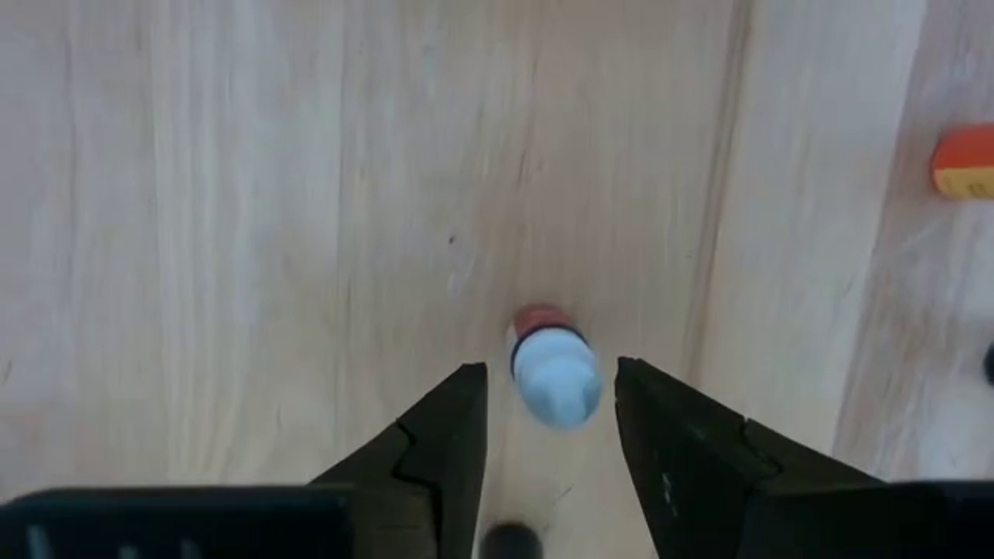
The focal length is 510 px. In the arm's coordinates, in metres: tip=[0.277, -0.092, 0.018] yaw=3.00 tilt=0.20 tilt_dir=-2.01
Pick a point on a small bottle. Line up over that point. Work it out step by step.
Small bottle: pixel (553, 359)
Spot straight below the gripper: (547, 372)
Gap right in the image ≈ 0.000 m
Gap up in the image ≈ 0.004 m
Image right, in the arm's axes = (cos(yaw), sin(yaw)) = (cos(3.00), sin(3.00)) = (-0.990, 0.141)
Image up, in the arm's axes = (-sin(yaw), cos(yaw)) = (-0.141, -0.990)
Move = gap right * image right + gap up * image up = 0.000 * (-0.990, 0.141) + 0.004 * (-0.141, -0.990) = (-0.001, -0.004) m
Target = tip + move = (0.277, -0.092) + (-0.001, -0.004) = (0.276, -0.096) m
Length of the move = sqrt((-0.001)^2 + (-0.004)^2) = 0.004 m
Already lined up (within 0.02 m)? 0.004 < 0.02, so yes
